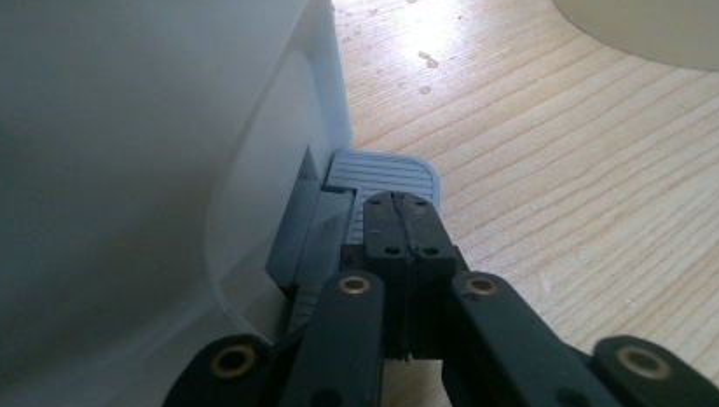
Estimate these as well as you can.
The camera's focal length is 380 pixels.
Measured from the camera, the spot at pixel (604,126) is 5.8 in away.
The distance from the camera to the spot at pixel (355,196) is 4.5 in.
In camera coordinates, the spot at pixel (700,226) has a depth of 4.8 in.
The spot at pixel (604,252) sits 4.7 in from the camera.
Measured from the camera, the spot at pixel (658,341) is 4.1 in away.
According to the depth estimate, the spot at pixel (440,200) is 5.4 in from the camera.
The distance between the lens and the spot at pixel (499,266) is 4.8 in.
